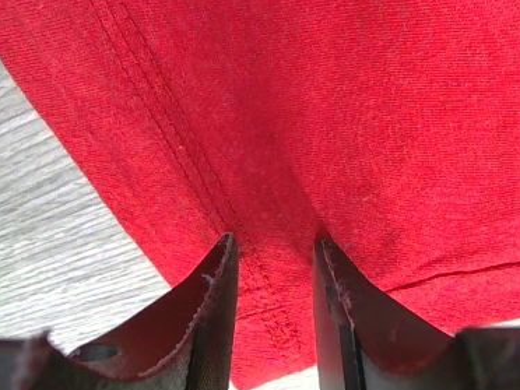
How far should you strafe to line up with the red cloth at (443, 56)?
36 millimeters to the right
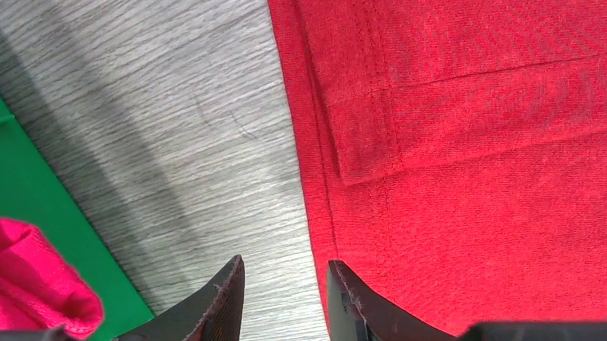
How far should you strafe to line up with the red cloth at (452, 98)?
60 millimeters to the right
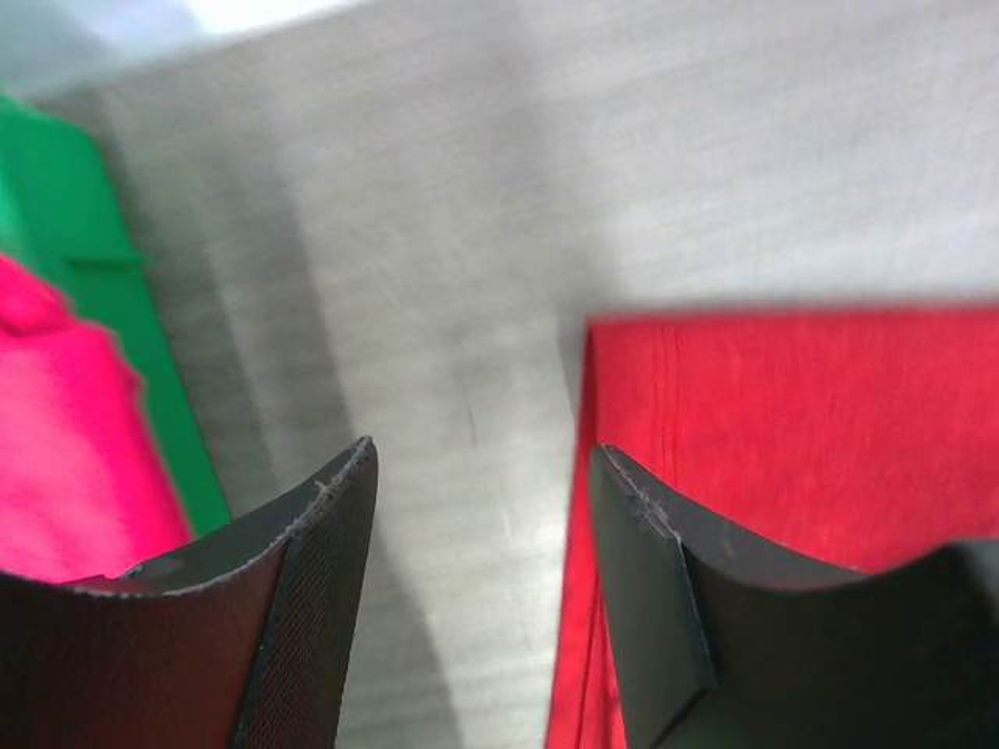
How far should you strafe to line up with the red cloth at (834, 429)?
108 millimeters to the right
